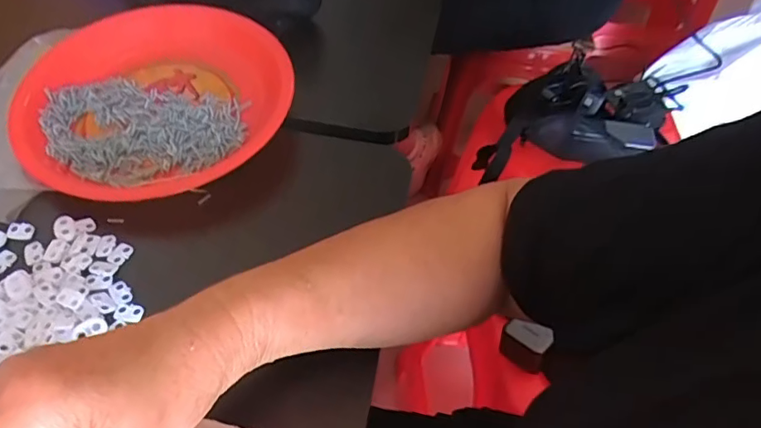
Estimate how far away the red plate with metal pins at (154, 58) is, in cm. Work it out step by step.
Edge pixels: (8, 141), (294, 70)
Real size ≈ 24.4 cm
Size in the image = √((294 - 8)² + (141 - 70)²) = 295 px
Focal length ≈ 540 px
Distance = focal length × real size / size in the image = 540 × 24.4 / 295 = 44.7 cm
